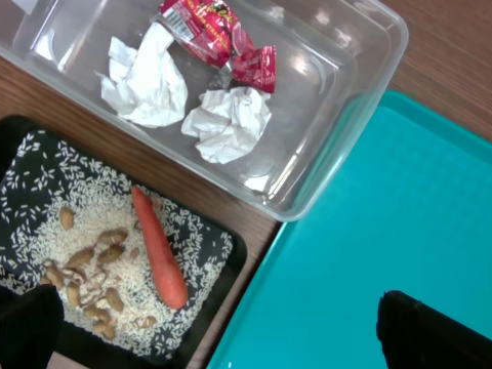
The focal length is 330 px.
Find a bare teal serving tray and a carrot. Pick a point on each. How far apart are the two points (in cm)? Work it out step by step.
Bare teal serving tray: at (423, 226), depth: about 36.8 cm
Carrot: at (169, 278), depth: about 32.9 cm
Offset across the image: about 28.0 cm
Depth offset = 36.8 - 32.9 = 3.9 cm
Straight-line distance = sqrt(offset across the image^2 + depth offset^2) = sqrt(28.0^2 + 3.9^2) = 28.3 cm
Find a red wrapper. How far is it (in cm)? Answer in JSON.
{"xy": [201, 21], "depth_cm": 31.7}
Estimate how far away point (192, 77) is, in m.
0.346
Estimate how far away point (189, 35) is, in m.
0.309
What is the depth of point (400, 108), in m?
0.356
